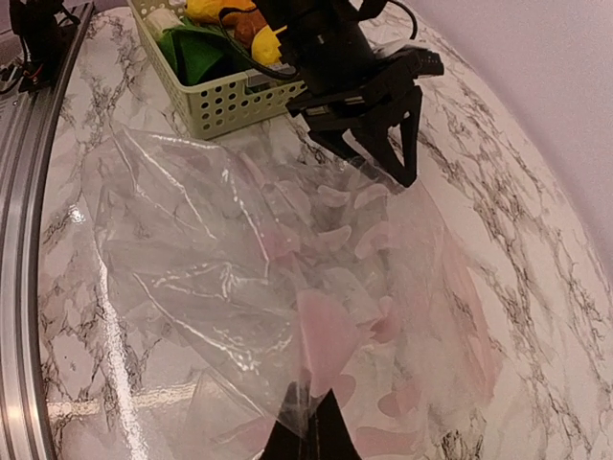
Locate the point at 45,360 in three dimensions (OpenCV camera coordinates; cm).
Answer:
(-22.2, 11.7, 21.4)

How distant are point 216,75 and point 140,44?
24.7cm

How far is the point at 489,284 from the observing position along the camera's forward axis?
31.3 cm

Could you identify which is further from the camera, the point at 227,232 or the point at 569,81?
the point at 569,81

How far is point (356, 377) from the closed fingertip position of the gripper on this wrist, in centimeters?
17.8

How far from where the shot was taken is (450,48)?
55.8 centimetres

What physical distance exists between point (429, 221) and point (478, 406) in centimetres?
19.8

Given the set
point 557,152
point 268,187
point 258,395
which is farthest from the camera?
point 557,152

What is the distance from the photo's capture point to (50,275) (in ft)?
0.82

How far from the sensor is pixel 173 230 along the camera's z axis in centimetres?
28.7

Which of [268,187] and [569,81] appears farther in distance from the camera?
[569,81]

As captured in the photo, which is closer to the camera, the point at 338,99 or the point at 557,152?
the point at 338,99

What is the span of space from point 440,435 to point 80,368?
0.32 meters

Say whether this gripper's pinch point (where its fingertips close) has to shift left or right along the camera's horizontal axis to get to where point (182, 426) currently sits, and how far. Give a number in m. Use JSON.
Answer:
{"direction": "left", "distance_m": 0.091}

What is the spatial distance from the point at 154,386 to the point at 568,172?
627 mm

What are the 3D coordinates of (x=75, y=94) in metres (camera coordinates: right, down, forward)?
(-0.312, -0.186, 0.364)

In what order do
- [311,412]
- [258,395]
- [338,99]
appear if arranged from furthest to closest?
1. [258,395]
2. [338,99]
3. [311,412]

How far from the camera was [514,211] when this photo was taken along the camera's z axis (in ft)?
1.21

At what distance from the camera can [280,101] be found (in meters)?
0.35

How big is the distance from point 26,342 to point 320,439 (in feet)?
0.98

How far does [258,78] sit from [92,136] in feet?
0.70

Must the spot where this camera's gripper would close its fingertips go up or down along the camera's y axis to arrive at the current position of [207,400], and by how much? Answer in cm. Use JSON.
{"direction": "down", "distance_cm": 8.2}

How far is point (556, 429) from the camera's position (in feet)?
0.78

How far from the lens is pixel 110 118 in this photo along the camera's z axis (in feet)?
1.14

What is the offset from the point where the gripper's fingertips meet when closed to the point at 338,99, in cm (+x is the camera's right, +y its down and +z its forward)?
(2.6, -13.8, 11.6)

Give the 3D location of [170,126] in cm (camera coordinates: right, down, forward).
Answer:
(-14.9, -11.7, 35.2)

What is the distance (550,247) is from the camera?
0.35 meters
